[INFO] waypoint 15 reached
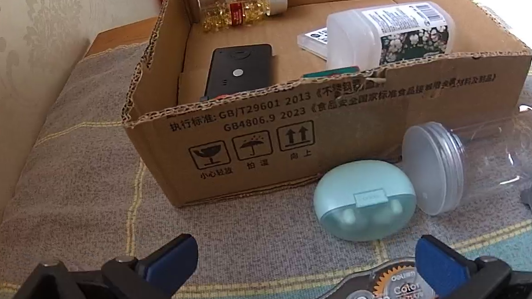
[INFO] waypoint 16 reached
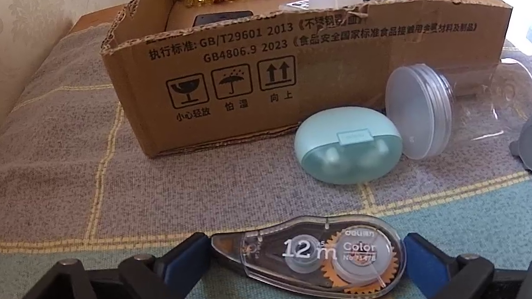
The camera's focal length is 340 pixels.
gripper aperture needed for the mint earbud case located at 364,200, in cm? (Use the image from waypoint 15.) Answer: 6
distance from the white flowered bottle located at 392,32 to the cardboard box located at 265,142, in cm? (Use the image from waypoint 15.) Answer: 10
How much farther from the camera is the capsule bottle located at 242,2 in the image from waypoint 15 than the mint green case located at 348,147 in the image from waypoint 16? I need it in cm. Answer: 14
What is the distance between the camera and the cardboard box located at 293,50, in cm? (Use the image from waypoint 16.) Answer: 17
